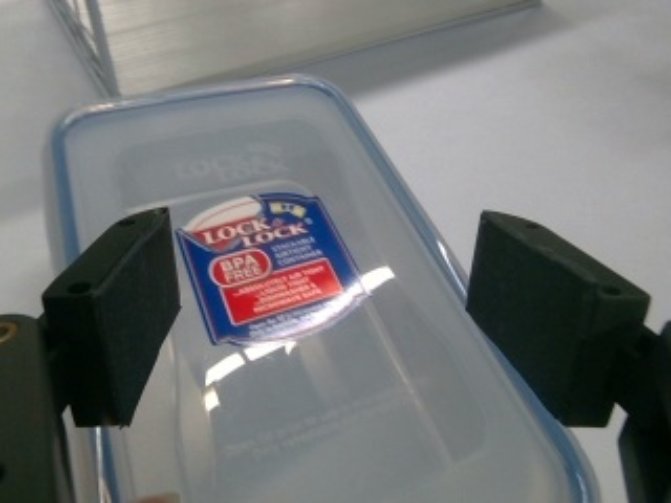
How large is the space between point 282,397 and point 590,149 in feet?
0.895

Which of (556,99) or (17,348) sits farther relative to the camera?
(556,99)

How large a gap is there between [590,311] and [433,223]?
18.3 centimetres

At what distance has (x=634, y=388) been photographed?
76mm

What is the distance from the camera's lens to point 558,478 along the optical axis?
19.1 cm

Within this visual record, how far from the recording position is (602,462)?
19.9 cm

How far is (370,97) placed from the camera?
1.028 ft

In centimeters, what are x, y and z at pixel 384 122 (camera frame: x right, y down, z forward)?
(3.1, -8.4, 30.1)

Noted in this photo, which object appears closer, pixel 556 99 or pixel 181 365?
pixel 181 365

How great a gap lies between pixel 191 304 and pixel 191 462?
0.215 feet

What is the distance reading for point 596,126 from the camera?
1.128 feet

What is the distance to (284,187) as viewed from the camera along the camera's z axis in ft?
0.817

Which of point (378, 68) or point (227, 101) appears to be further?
point (378, 68)

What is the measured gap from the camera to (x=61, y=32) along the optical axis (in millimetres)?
293

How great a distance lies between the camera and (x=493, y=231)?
10.2cm

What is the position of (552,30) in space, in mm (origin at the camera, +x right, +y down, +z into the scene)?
(189, -195, 417)

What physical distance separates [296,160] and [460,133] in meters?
0.117

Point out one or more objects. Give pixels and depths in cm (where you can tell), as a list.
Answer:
- sticker (269, 263)
- container (290, 304): 20.9 cm
